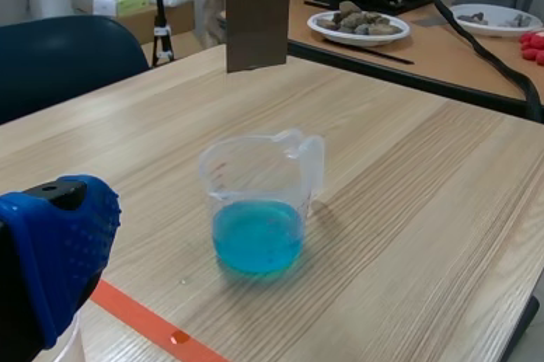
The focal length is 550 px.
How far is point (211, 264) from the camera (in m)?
0.455
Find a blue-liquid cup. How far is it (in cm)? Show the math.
Pixel: (262, 180)
Opposite edges: (259, 135), (278, 270)
Size in pixels = √((278 − 259)² + (270 − 135)²) = 136 px
True size ≈ 11.3 cm
Distance from the camera = focal length × true size / size in pixels = 550 × 11.3 / 136 = 45.7 cm
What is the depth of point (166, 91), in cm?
76.0
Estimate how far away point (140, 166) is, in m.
0.588
